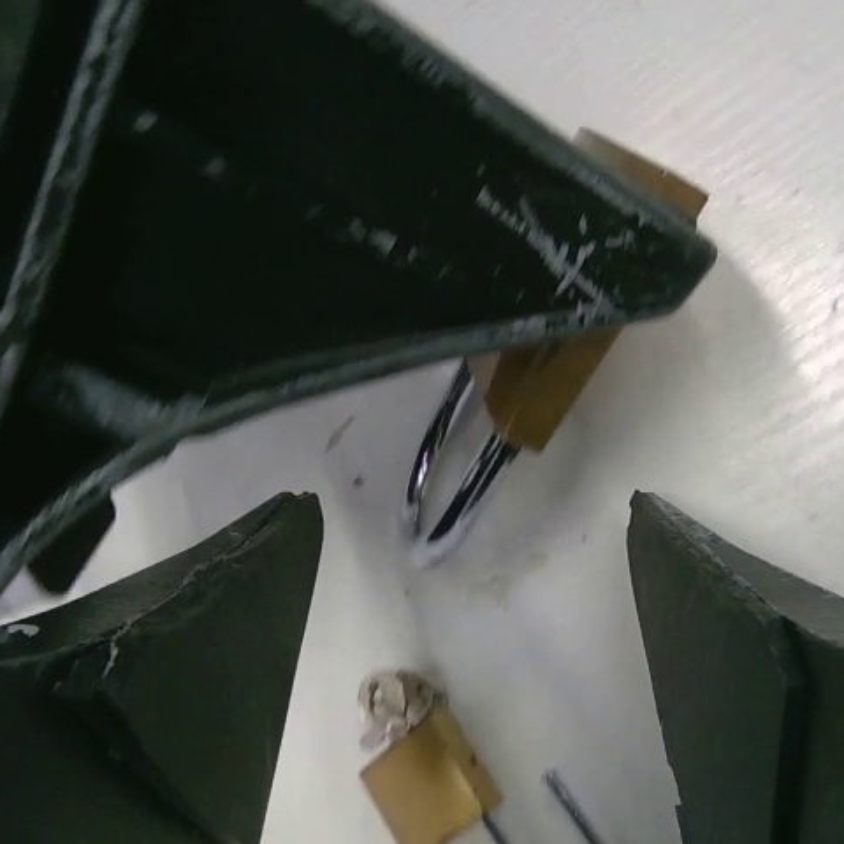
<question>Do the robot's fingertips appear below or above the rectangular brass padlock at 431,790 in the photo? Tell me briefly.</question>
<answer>In the photo, the robot's fingertips are above the rectangular brass padlock at 431,790.</answer>
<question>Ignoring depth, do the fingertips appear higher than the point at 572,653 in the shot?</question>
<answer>Yes.</answer>
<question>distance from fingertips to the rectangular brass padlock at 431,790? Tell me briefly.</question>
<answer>Around 7.1 centimeters, I'd say.</answer>
